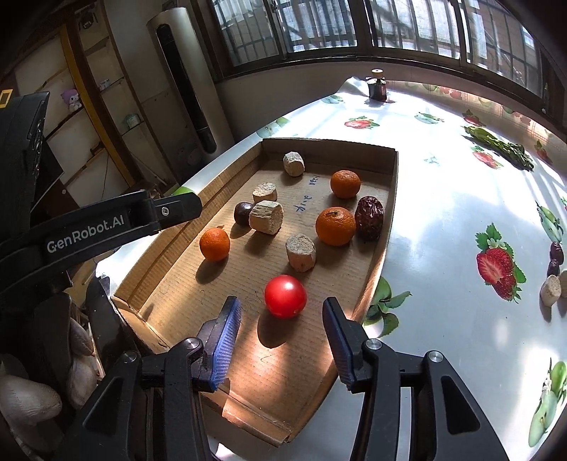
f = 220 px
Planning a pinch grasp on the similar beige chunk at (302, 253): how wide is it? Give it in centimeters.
2.3 cm.
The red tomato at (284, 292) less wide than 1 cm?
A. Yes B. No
B.
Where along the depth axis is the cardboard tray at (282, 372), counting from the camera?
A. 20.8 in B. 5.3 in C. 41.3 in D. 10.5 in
B.
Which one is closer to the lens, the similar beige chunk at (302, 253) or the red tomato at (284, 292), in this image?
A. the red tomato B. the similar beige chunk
A.
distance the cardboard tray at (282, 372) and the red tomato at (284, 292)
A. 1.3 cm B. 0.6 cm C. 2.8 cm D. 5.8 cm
D.
